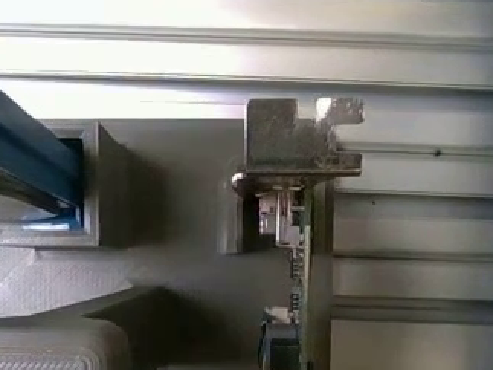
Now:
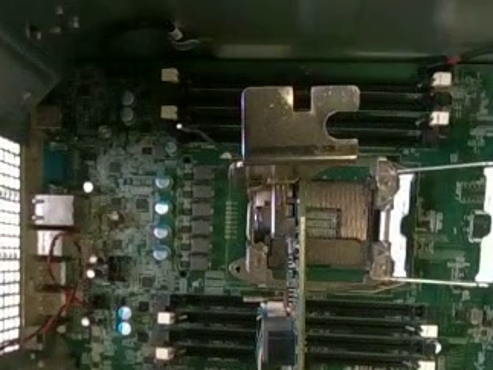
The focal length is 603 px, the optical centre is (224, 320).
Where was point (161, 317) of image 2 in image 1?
out of view
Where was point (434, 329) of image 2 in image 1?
out of view
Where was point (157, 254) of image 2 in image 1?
out of view
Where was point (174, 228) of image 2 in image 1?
out of view
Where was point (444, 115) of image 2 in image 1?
out of view
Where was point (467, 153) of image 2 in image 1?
out of view
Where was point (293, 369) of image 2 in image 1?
moved
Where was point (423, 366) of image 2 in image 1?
out of view
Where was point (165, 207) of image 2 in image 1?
out of view
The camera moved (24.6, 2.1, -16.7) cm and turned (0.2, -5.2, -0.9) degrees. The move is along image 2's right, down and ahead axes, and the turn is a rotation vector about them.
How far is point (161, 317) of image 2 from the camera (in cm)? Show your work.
Match in image 1: out of view, so can't triangulate
Depth ≈ 34.0 cm
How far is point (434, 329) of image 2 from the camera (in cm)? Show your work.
Match in image 1: out of view, so can't triangulate
Depth ≈ 32.6 cm
